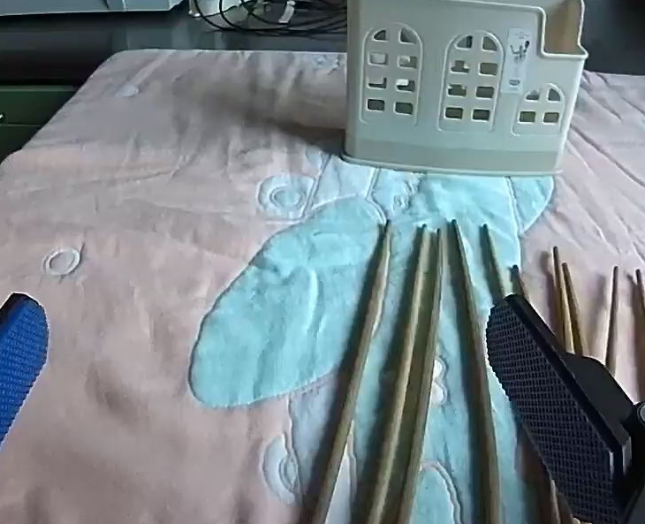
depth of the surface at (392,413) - 27.0 centimeters
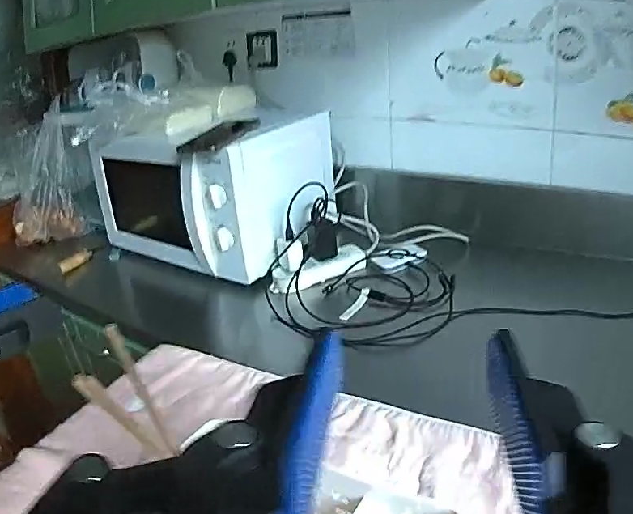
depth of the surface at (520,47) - 78.7 centimeters
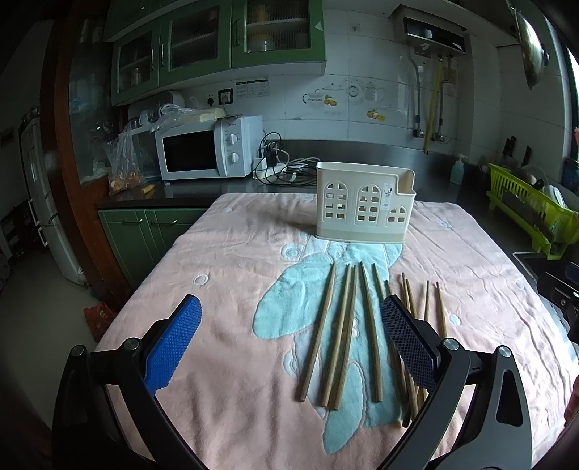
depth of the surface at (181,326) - 8.8 centimeters
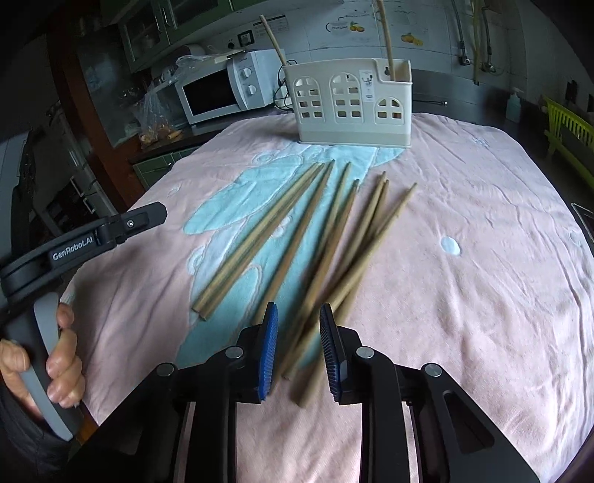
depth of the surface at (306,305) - 15.8 centimeters
